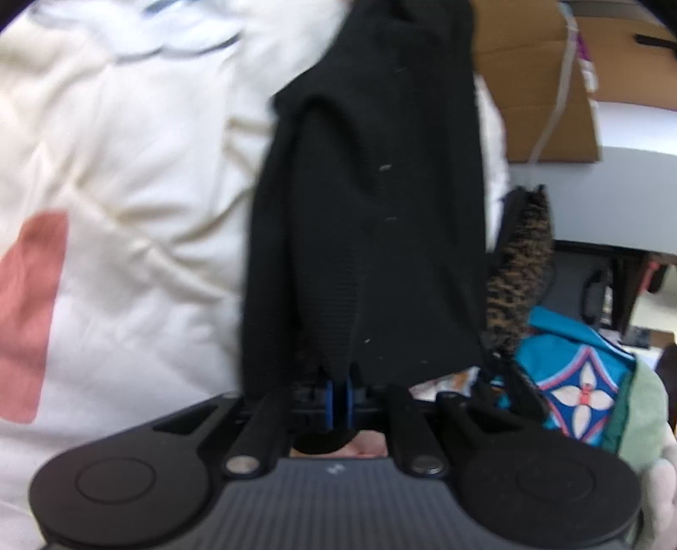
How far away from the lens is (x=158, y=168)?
10.4cm

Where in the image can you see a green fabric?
(643, 415)

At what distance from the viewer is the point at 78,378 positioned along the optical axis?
9.3 cm

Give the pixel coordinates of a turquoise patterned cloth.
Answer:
[580,389]

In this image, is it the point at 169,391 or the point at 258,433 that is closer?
the point at 258,433

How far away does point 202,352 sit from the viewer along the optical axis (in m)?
0.138

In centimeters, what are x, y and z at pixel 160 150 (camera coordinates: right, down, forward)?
(-7.0, -6.0, 10.3)

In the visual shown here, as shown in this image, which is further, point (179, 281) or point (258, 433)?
point (179, 281)

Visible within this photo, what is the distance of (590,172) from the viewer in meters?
0.383

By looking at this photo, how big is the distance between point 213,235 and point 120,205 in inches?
1.79

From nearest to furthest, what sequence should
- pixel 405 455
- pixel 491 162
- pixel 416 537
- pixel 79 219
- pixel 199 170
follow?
pixel 416 537
pixel 405 455
pixel 79 219
pixel 199 170
pixel 491 162

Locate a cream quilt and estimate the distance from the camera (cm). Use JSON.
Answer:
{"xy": [126, 211], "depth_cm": 10.2}

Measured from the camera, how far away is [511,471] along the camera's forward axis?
5.3cm

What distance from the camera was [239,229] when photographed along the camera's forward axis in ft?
0.468

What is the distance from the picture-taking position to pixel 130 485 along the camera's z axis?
0.047 metres

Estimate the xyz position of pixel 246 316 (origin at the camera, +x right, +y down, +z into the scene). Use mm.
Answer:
(-43, 9, 150)

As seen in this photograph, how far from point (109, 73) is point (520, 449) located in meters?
0.189

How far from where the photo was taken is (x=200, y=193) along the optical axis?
0.121 m

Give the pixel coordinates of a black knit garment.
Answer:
(368, 236)

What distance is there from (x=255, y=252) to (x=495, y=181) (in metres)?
0.402

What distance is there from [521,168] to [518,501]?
0.615 meters
